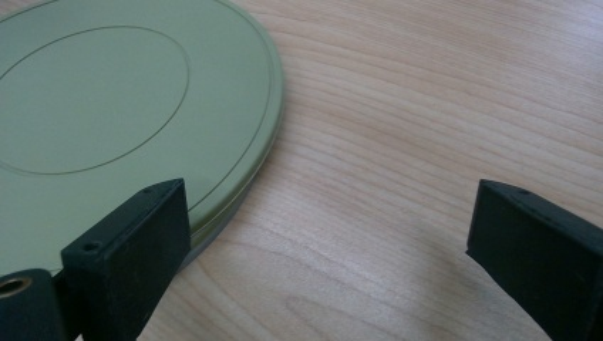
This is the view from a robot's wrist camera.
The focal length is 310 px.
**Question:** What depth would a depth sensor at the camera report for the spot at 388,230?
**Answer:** 11.1 centimeters

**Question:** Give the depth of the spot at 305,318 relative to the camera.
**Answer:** 9.8 centimeters

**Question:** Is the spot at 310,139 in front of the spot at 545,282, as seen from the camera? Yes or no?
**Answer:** no

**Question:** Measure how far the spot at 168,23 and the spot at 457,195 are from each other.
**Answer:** 14.5 centimeters

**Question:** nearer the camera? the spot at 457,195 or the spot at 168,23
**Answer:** the spot at 457,195

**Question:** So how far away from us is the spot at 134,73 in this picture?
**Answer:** 12.0 centimeters

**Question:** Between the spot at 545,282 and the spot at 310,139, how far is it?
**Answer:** 9.0 centimeters

